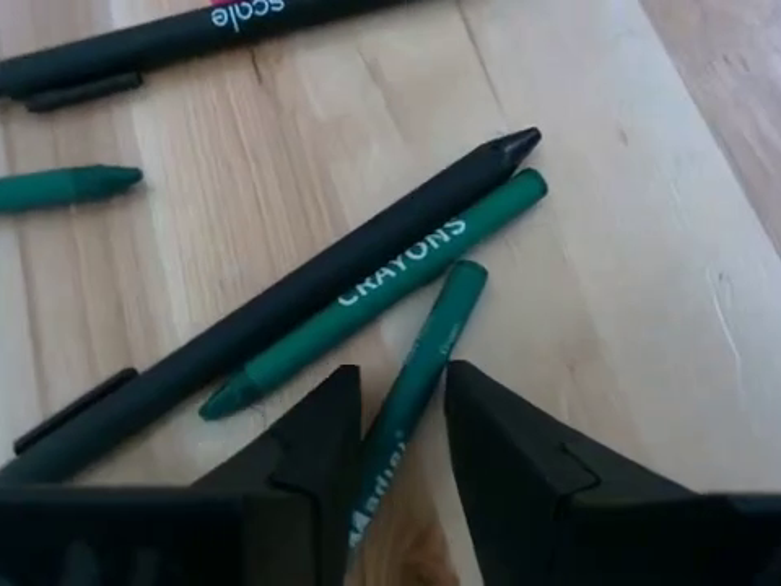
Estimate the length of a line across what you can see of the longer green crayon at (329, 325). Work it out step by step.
True size ≈ 8.9 cm
Edges: (200, 415), (542, 180)
Size in pixels = √((542 − 200)² + (415 − 180)²) = 415 px
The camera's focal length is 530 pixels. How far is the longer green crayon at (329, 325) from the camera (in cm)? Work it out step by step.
Distance = focal length × true size / size in pixels = 530 × 8.9 / 415 = 11.4 cm
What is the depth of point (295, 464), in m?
0.06
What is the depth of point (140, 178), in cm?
12.6
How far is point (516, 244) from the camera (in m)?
0.12
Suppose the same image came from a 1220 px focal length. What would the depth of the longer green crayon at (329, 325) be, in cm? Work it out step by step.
Distance = focal length × true size / size in pixels = 1220 × 8.9 / 415 = 26.2 cm
